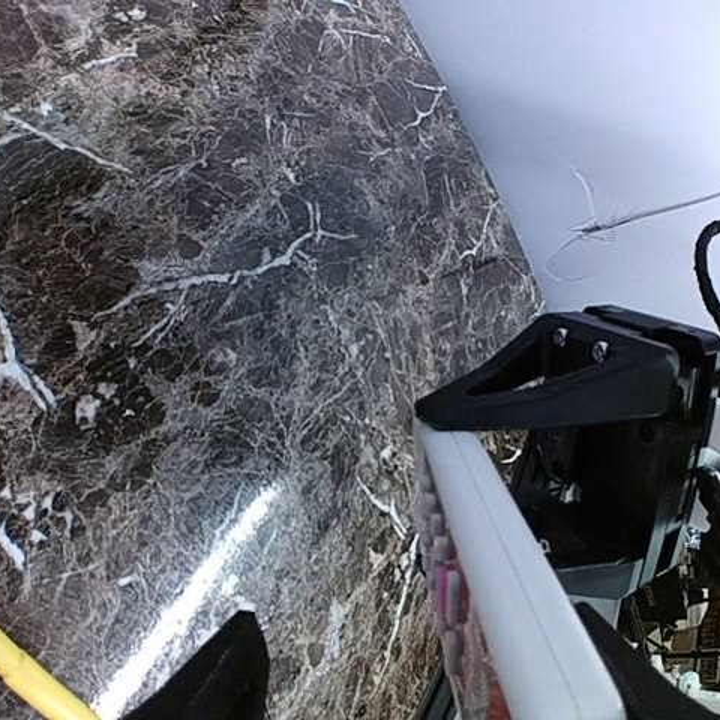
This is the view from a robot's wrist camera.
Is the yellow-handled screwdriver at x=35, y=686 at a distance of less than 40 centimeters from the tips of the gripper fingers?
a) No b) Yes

b)

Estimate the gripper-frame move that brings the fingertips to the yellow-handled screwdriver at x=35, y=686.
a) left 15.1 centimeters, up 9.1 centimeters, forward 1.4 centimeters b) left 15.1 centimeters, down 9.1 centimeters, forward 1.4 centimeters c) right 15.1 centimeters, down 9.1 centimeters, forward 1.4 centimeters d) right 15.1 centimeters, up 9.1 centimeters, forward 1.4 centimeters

b)

